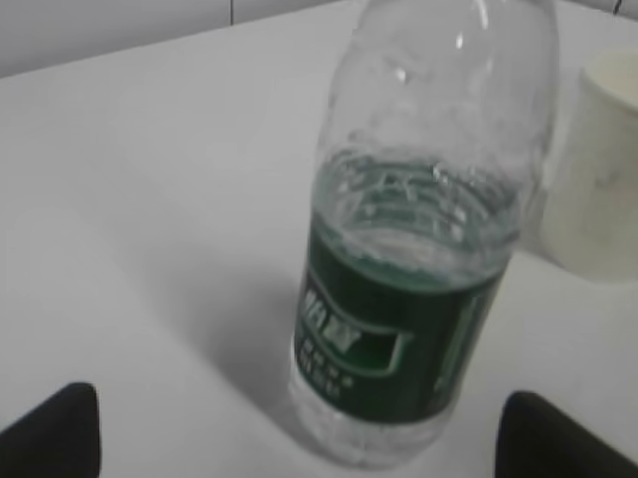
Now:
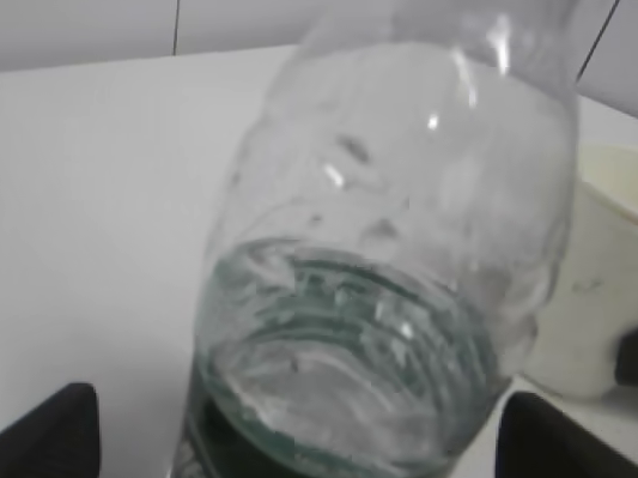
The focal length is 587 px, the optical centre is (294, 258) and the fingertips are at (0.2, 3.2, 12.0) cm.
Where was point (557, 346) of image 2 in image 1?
[586, 237]
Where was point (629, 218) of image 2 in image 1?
[632, 113]
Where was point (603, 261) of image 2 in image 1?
[615, 155]
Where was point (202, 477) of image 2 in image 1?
[323, 310]
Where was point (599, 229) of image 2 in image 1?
[608, 126]
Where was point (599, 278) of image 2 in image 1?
[614, 172]
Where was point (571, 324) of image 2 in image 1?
[596, 215]
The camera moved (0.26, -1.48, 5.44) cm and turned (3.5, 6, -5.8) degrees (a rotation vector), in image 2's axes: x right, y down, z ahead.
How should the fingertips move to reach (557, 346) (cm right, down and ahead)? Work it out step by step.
Same point in image 1: (586, 237)
Lens distortion: small
Without the rotation = (586, 237) rotated by (-3.5, -6, 5.8) degrees = (512, 298)
Disparity in y = 298 − 346 = -48 px
Pixels from centre = 298 − 258 = 40 px
Depth = (focal length × move down − pixels from centre × move ahead) / disparity = (587 × (-1.48) − 40 × 5.44) / (-48) = (-868.76 − 217.6) / (-48) = -1086.36 / (-48) = 22.6 cm
Right of the camera = (x − centre x) × depth / focal length = (557 − 294) × 22.6 / 587 = 10.1 cm
Down from the camera = (y − centre y) × depth / focal length = (346 − 258) × 22.6 / 587 = 3.4 cm
Offset = (right, down, depth) − fingertips = (10.1, 3.4, 22.6) − (0.2, 3.2, 12.0) = (9.9, 0.2, 10.6) cm
If I closed now, would that point be between the fingertips? no
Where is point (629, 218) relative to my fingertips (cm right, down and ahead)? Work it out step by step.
Same point in image 1: (632, 113)
Lens distortion: small
Without the rotation = (632, 113) rotated by (-3.5, -6, 5.8) degrees = (562, 187)
Disparity in x = 562 − 629 = -67 px
Pixels from centre = 562 − 294 = 268 px
Depth = (focal length × move right − pixels from centre × move ahead) / disparity = (587 × 0.26 − 268 × 5.44) / (-67) = (152.62 − 1457.92) / (-67) = -1305.3 / (-67) = 19.5 cm
Right of the camera ≈ 10.9 cm
Down from the camera ≈ -1.3 cm
Offset = (right, down, depth) − fingertips = (10.9, -1.3, 19.5) − (0.2, 3.2, 12.0) = (10.7, -4.5, 7.5) cm
If I closed now, would that point be between the fingertips? no
